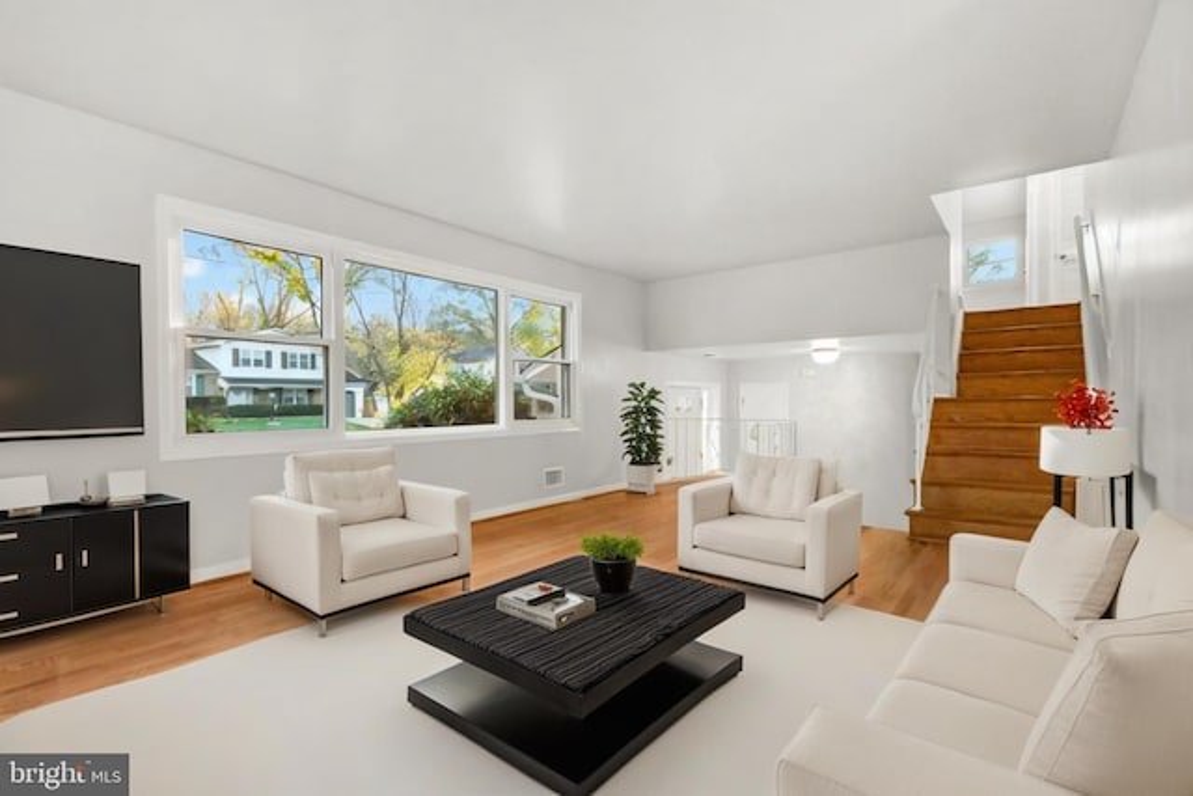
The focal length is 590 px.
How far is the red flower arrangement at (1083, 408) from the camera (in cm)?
267.6
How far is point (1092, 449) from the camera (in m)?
2.53
